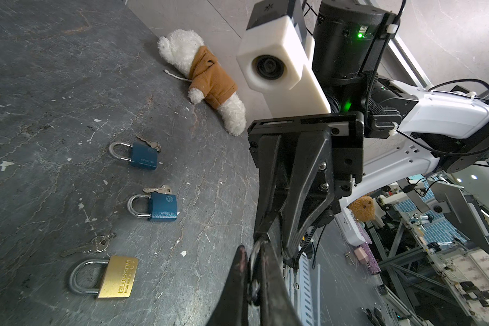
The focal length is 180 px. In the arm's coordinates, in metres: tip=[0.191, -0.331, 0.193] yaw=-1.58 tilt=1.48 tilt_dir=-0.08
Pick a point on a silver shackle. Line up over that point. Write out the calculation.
Silver shackle: at (254, 262)
Where the gripper would land: below the picture
Offset right in the picture ≈ -0.007 m
Offset up in the picture ≈ -0.007 m (as if seen from straight overhead; perspective puts the point's pixel above the landing spot)
Picture right, in the arm's axes = (cos(yaw), sin(yaw)) = (cos(-1.58), sin(-1.58)) = (-0.009, -1.000)
Picture up, in the arm's axes = (-sin(yaw), cos(yaw)) = (1.000, -0.009)
Move = offset right × picture right + offset up × picture up = -0.007 × (-0.009, -1.000) + (-0.007) × (1.000, -0.009) = (-0.007, 0.007) m
Target = tip + move = (0.191, -0.331) + (-0.007, 0.007) = (0.184, -0.324) m
Length of the move = √((-0.007)² + 0.007²) = 0.010 m
Lined up before moving (within 0.02 m)? 0.010 < 0.02, so yes
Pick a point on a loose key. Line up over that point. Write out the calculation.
Loose key: at (98, 244)
Where the gripper would land: below the picture
Offset right in the picture ≈ -0.073 m
Offset up in the picture ≈ 0.065 m
Picture right, in the arm's axes = (cos(yaw), sin(yaw)) = (cos(-1.58), sin(-1.58)) = (-0.009, -1.000)
Picture up, in the arm's axes = (-sin(yaw), cos(yaw)) = (1.000, -0.009)
Move = offset right × picture right + offset up × picture up = -0.073 × (-0.009, -1.000) + 0.065 × (1.000, -0.009) = (0.066, 0.072) m
Target = tip + move = (0.191, -0.331) + (0.066, 0.072) = (0.257, -0.259) m
Length of the move = √(0.066² + 0.072²) = 0.098 m
Lined up before moving (within 0.02 m)? 0.098 ≥ 0.02, so no
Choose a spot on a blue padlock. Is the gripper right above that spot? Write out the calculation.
Blue padlock: at (143, 156)
Where the gripper would land: below the picture
Offset right in the picture ≈ -0.092 m
Offset up in the picture ≈ 0.184 m
Picture right, in the arm's axes = (cos(yaw), sin(yaw)) = (cos(-1.58), sin(-1.58)) = (-0.009, -1.000)
Picture up, in the arm's axes = (-sin(yaw), cos(yaw)) = (1.000, -0.009)
Move = offset right × picture right + offset up × picture up = -0.092 × (-0.009, -1.000) + 0.184 × (1.000, -0.009) = (0.185, 0.090) m
Target = tip + move = (0.191, -0.331) + (0.185, 0.090) = (0.376, -0.241) m
Length of the move = √(0.185² + 0.090²) = 0.206 m
Lined up (within 0.02 m)? 0.206 ≥ 0.02, so no
